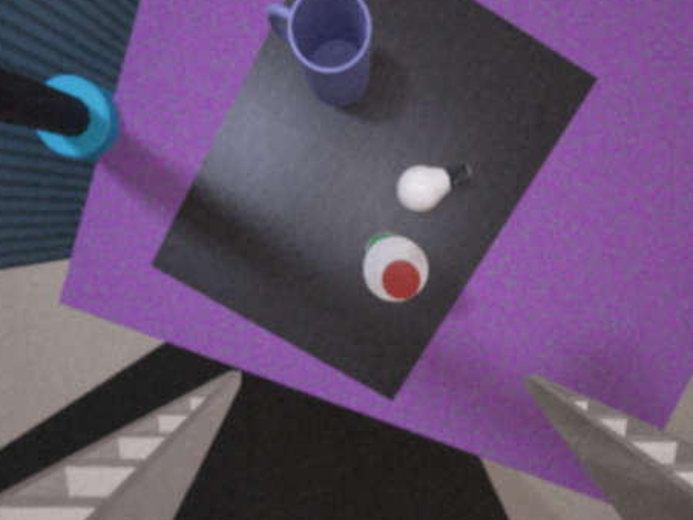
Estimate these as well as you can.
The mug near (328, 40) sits 456 millimeters from the camera.
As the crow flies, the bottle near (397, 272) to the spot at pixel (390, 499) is 566 millimeters.
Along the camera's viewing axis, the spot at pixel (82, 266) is 510 millimeters out.
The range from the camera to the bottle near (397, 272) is 305 millimeters.
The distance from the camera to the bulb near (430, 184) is 428 millimeters.
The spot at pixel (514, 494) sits 1294 millimeters from the camera.
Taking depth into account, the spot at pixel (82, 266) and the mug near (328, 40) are 407 millimeters apart.
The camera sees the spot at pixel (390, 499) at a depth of 689 millimeters.
